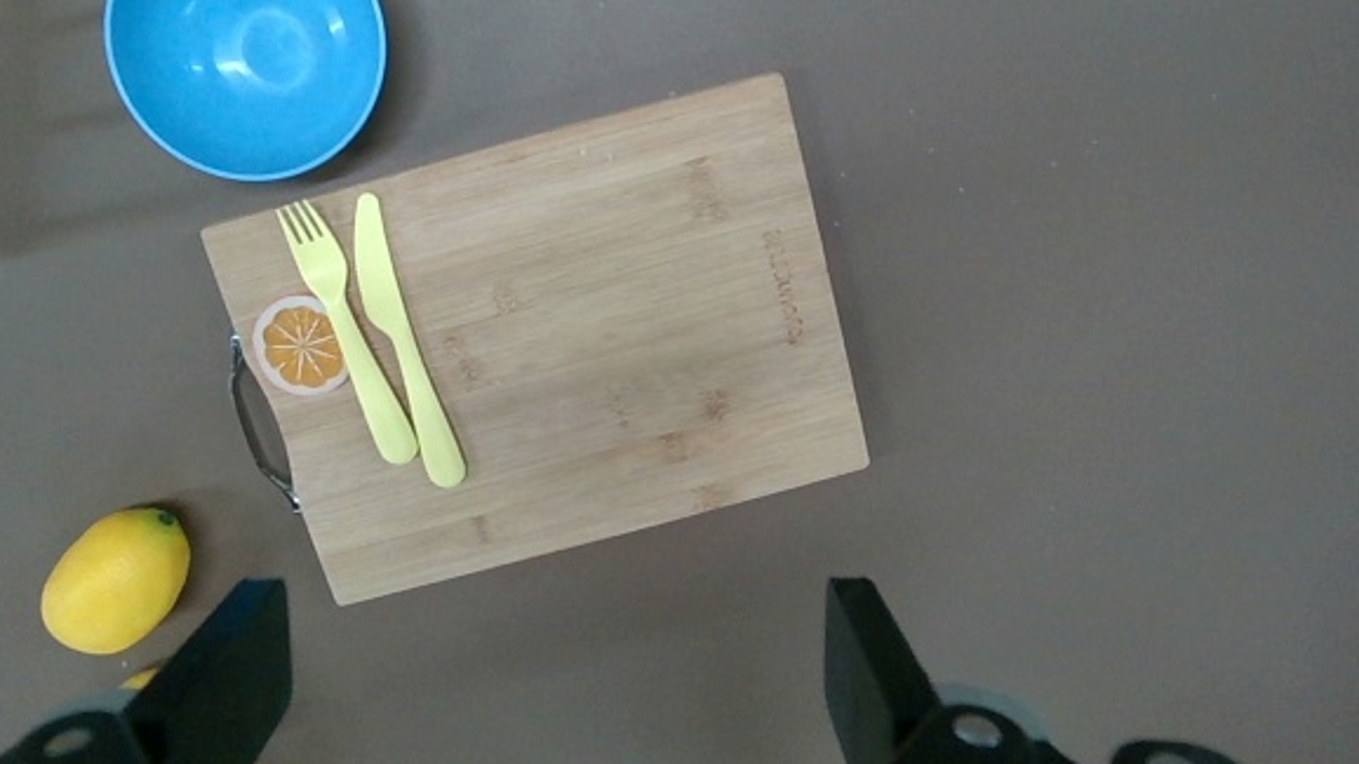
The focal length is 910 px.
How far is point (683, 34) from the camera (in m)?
0.499
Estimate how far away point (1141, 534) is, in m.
0.564
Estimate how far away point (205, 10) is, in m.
0.468
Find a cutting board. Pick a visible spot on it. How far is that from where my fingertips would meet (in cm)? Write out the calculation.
Where the fingertips would meet: pixel (559, 598), depth ~ 16.4 cm
Cutting board: pixel (617, 278), depth ~ 50.8 cm
Forward = object depth - fingertip depth = 50.8 - 16.4 = 34.4 cm
Right of the fingertips ~ 1.1 cm
Down from the fingertips ~ -4.9 cm
Straight-line distance = sqrt(forward**2 + right**2 + down**2) = sqrt(34.4**2 + 1.1**2 + (-4.9)**2) = 34.8 cm
